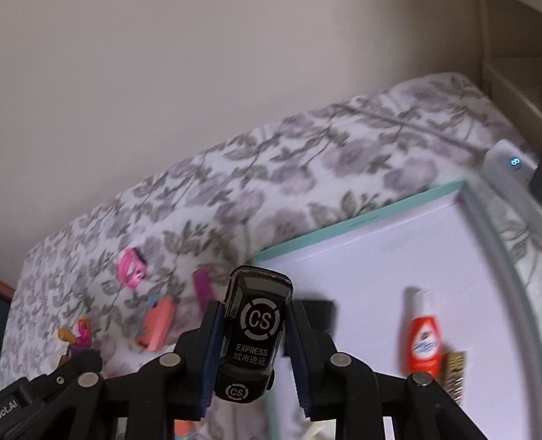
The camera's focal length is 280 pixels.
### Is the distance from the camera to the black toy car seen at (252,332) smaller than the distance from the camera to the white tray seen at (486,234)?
yep

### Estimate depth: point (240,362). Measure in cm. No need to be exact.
Seen from the camera, point (240,362) lies at a depth of 11 cm.

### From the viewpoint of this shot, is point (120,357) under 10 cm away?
nope

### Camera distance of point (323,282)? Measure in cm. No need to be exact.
In this image, the depth of point (323,282) is roughly 25 cm.

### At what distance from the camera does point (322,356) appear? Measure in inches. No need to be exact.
The distance between the lens and point (322,356) is 3 in.

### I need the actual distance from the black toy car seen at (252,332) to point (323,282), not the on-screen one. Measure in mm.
Between the black toy car seen at (252,332) and point (323,282), the distance is 155 mm.

